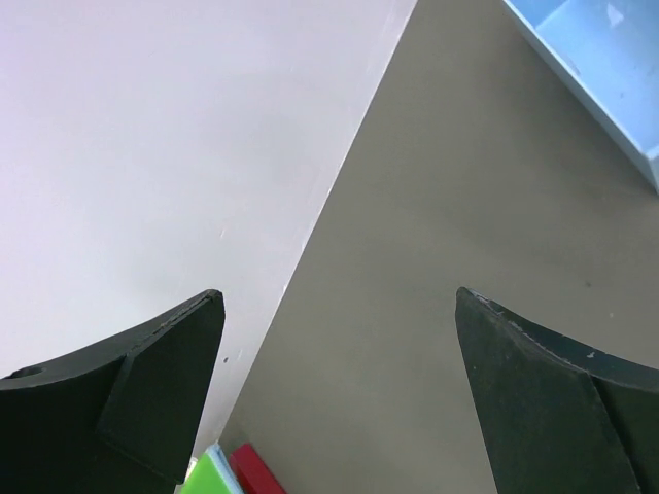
how far is the light blue bin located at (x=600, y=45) in front of gripper along the direction its pointing
A rough figure will do. Write numbers in words.
=> Two hundred seven millimetres
Is the light blue bin right of the gripper or left of it?
=> Right
